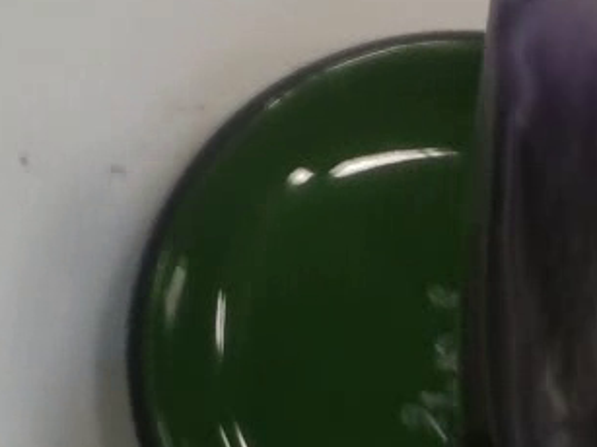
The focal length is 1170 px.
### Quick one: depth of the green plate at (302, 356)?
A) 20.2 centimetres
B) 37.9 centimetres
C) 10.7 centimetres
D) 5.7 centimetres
B

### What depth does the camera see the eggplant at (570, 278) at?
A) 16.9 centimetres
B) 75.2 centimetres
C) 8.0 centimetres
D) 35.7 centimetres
A

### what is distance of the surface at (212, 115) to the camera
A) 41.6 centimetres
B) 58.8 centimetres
A

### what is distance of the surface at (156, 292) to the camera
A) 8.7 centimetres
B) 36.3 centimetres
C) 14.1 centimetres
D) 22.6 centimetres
B

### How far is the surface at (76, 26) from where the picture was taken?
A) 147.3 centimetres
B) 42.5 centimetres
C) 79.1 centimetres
B

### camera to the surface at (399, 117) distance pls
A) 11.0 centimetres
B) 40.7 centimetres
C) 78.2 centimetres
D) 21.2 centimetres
B

